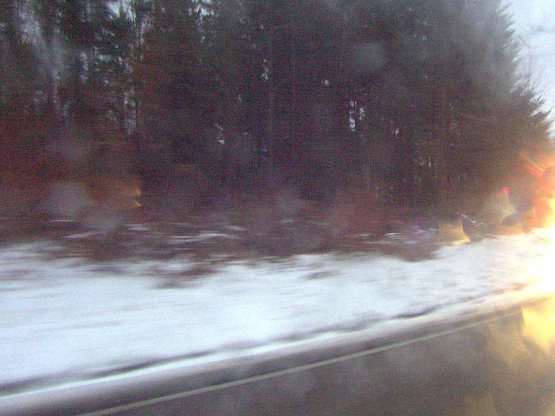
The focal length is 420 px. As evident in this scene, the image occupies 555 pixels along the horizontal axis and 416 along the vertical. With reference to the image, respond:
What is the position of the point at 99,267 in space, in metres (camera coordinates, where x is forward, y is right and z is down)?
(8.45, -3.44, 1.11)

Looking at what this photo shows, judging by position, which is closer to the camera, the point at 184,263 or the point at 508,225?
the point at 184,263

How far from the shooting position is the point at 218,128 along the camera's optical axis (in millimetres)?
22701

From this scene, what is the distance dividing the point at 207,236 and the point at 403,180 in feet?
44.5

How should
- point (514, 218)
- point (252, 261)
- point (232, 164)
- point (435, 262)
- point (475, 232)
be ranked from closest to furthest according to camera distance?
point (435, 262) → point (252, 261) → point (475, 232) → point (514, 218) → point (232, 164)

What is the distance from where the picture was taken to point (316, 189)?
2699cm

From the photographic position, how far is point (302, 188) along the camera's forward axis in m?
33.4

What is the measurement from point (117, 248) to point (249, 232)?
4543 mm

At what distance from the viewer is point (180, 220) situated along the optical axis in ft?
43.8

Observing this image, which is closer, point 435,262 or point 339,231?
point 435,262

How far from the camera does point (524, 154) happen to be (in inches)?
1023

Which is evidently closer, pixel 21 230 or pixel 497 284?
pixel 497 284

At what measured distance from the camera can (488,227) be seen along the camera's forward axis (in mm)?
18030

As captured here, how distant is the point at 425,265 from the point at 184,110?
47.0 ft

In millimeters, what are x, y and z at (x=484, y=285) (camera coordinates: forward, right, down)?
(9673, 4830, 1741)

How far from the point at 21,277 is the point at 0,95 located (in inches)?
515

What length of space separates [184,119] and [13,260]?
12.2m

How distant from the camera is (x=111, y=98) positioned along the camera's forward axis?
1285 cm

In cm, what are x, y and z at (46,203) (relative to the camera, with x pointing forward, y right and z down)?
(1353, -712, -15)

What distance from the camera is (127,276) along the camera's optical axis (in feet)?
28.3

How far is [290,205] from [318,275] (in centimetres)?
546

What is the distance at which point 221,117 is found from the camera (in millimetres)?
22328

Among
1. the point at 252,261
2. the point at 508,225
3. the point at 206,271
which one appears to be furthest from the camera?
the point at 508,225
